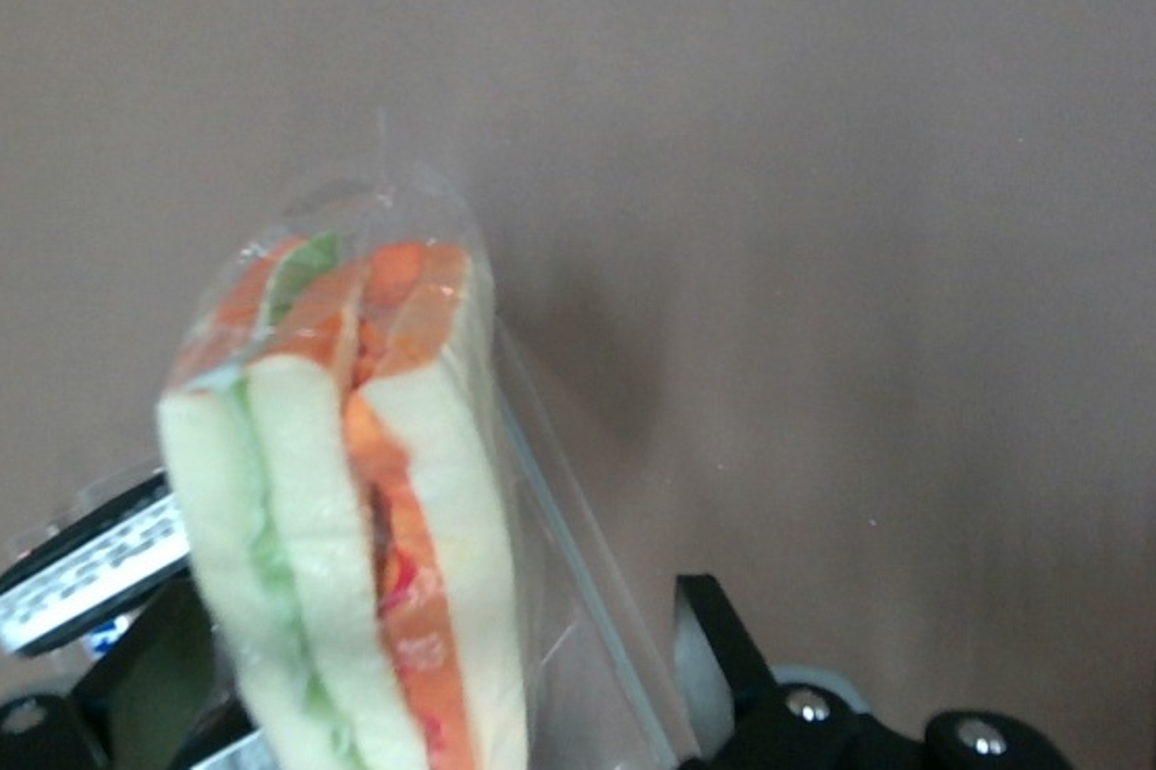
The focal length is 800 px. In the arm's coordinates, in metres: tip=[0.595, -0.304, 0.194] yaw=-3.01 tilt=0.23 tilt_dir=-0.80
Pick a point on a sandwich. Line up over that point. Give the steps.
Sandwich: pixel (322, 414)
Going straight down, the gripper lands at: (450, 584)
Error right in the image ≈ -0.011 m
Error up in the image ≈ 0.036 m
Image right, in the arm's axes = (cos(yaw), sin(yaw)) = (cos(-3.01), sin(-3.01)) = (-0.991, -0.131)
Image up, in the arm's axes = (-sin(yaw), cos(yaw)) = (0.131, -0.991)
Move = error right · image right + error up · image up = -0.011 · (-0.991, -0.131) + 0.036 · (0.131, -0.991) = (0.016, -0.034) m
Target = tip + move = (0.595, -0.304) + (0.016, -0.034) = (0.611, -0.338) m
Distance to move = √(0.016² + (-0.034)²) = 0.038 m
Lined up before moving (within 0.02 m)? 0.038 ≥ 0.02, so no
